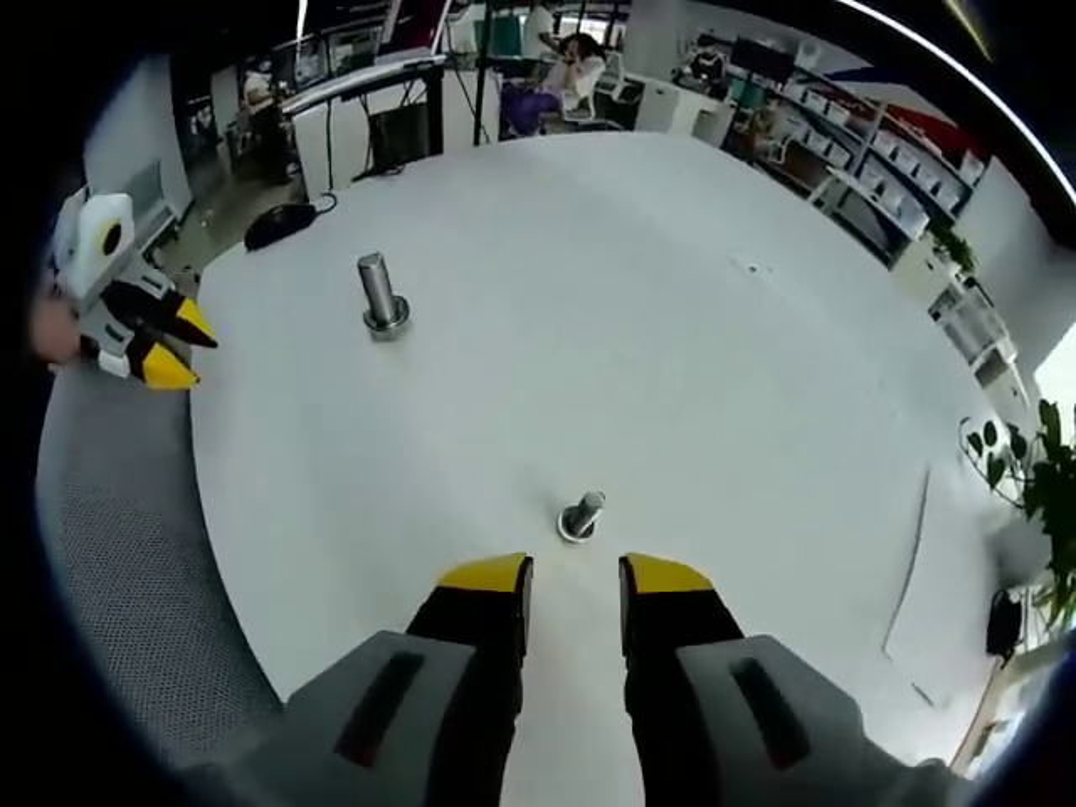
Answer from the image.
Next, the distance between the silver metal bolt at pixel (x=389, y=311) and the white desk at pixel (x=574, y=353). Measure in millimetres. Approx. 141 mm
